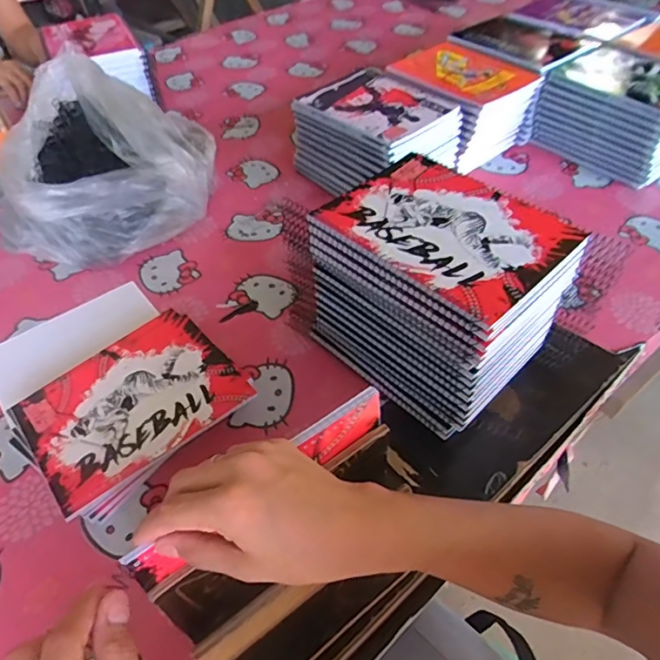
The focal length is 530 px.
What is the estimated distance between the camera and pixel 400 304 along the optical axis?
45.7 centimetres

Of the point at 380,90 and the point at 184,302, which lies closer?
the point at 184,302

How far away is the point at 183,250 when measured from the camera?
753mm

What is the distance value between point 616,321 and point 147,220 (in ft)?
2.04

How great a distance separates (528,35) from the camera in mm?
953

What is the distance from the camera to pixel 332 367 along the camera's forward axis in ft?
1.98

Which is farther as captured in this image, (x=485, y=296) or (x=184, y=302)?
(x=184, y=302)

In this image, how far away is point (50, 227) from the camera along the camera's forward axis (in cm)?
68.0

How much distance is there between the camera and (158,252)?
75.0 cm

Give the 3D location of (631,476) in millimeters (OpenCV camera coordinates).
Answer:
(909, 442, 1583)

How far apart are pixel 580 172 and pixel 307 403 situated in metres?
0.64

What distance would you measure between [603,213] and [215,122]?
0.71 m

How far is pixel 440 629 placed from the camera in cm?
59.0

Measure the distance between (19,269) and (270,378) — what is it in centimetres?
41.8

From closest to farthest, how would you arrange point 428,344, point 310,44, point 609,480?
point 428,344, point 310,44, point 609,480

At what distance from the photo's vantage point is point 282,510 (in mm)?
292

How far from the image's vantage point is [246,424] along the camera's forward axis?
0.56 metres

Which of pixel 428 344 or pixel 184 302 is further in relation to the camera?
pixel 184 302

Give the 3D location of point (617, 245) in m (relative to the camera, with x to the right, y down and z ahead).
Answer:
(0.252, -0.073, 0.460)

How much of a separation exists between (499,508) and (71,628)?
0.27 meters

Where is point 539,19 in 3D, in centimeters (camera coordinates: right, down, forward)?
(38.3, -56.7, 96.1)

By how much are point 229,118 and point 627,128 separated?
692mm

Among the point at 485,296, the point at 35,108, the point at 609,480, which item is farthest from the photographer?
the point at 609,480
